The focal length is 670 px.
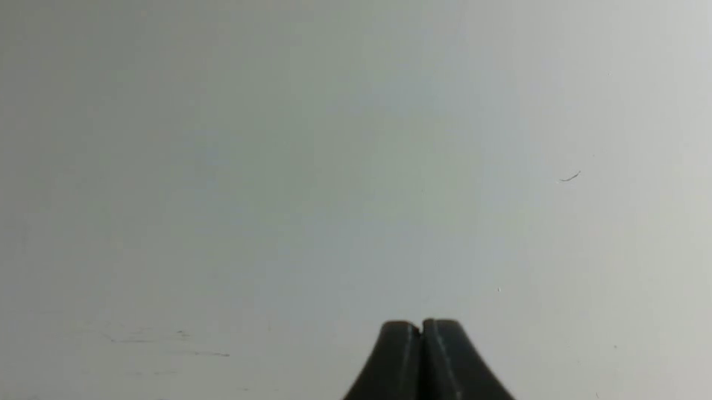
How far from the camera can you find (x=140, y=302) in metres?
0.358

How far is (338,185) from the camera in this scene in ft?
1.128

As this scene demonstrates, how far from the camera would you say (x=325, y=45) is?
342mm

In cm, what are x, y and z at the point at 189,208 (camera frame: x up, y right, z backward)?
(-0.4, -8.5, -35.3)

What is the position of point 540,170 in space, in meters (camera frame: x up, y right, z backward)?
(0.015, 0.092, -0.332)

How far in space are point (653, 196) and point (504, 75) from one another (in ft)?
0.311

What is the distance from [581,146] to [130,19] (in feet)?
0.777

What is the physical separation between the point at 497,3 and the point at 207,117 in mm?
157

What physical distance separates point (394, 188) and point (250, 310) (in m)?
0.097

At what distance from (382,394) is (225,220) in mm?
273

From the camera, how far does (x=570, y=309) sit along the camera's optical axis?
0.332 metres

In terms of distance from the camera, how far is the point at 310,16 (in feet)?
1.125

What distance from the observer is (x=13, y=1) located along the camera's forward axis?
14.23 inches

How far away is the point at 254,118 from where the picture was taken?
13.69 inches

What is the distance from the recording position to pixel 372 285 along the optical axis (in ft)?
1.127

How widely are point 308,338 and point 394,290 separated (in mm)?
51

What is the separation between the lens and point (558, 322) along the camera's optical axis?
33.3 centimetres

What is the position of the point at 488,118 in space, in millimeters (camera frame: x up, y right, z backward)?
(41, 66, -334)
